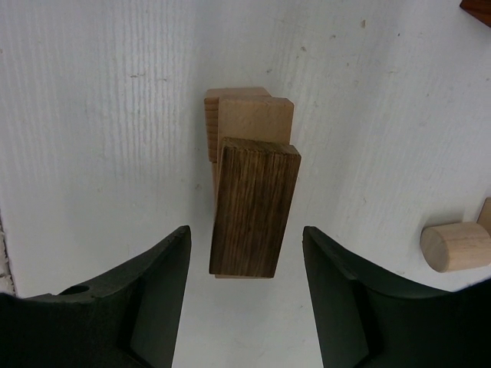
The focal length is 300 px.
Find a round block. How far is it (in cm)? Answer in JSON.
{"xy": [454, 247], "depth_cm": 18.2}
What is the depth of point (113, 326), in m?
0.062
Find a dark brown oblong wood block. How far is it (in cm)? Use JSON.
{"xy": [258, 174], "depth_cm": 11.5}
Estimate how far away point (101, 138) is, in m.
0.161
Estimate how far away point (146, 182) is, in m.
0.174
